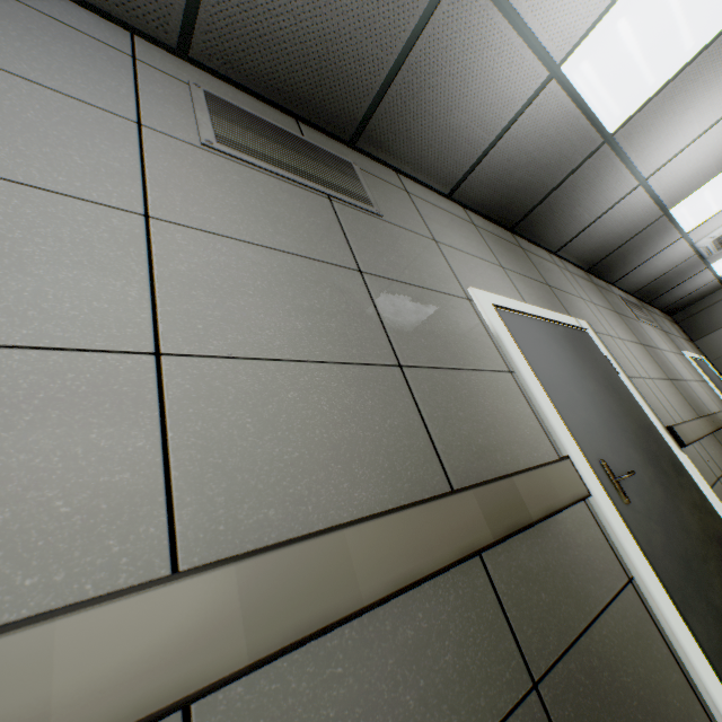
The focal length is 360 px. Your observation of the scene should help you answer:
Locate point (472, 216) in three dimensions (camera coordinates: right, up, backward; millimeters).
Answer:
(970, 1265, -3150)

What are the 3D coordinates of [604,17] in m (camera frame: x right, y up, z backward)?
(1.45, 2.04, -2.15)

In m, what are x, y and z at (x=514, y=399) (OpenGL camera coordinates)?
(0.74, -0.19, -1.74)

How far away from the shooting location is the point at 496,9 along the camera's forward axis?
76.0 inches

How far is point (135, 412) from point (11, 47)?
1.31m

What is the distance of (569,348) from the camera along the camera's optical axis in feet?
8.57

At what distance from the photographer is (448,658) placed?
2.79ft

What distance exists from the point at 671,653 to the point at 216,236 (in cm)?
223

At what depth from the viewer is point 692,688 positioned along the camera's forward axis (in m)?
1.30

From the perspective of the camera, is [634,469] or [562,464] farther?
[634,469]

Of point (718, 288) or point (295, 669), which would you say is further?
point (718, 288)

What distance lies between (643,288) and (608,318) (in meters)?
2.87

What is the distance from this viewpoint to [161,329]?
895 mm

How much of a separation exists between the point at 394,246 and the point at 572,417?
1.34m

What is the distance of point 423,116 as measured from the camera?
2311mm

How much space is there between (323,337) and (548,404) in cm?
132

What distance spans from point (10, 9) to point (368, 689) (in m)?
2.26

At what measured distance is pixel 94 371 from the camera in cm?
76

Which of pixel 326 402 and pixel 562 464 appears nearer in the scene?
pixel 326 402

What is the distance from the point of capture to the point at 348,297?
4.66 ft

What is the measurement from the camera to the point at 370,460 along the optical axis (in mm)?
1040

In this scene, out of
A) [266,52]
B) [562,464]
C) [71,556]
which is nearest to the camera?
[71,556]

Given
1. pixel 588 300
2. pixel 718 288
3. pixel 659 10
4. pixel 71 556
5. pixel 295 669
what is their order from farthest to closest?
pixel 718 288 → pixel 588 300 → pixel 659 10 → pixel 295 669 → pixel 71 556
